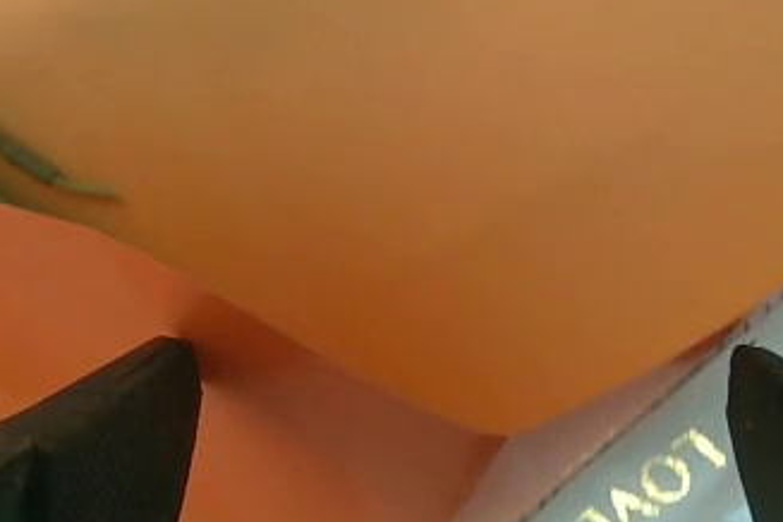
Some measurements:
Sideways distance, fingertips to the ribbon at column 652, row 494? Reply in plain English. That's 0.038 m right.
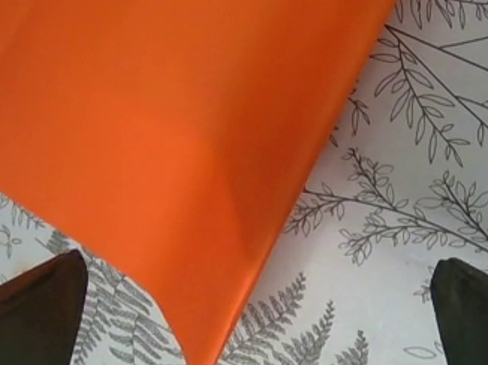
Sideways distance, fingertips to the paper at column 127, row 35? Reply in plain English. That's 0.044 m left.
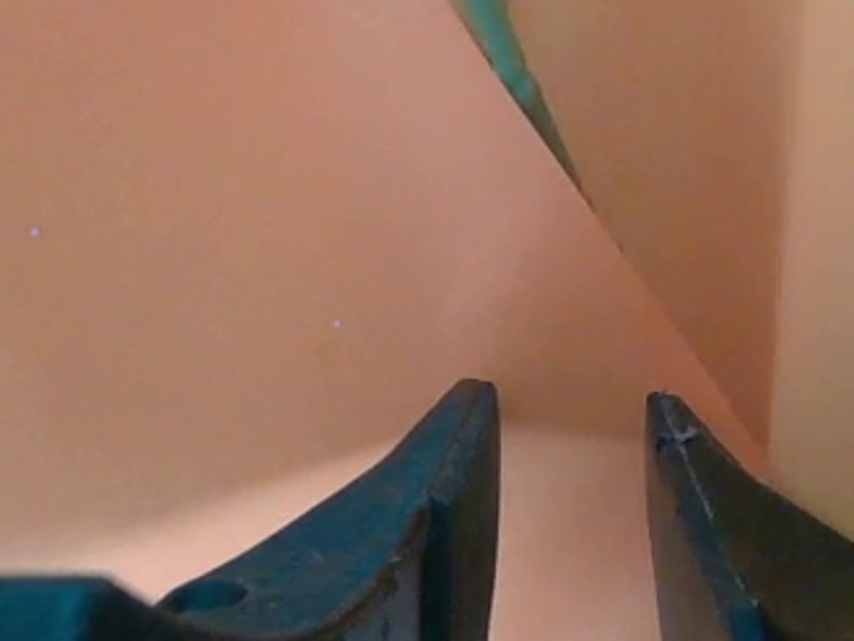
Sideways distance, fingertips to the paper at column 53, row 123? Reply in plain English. That's 0.078 m left.
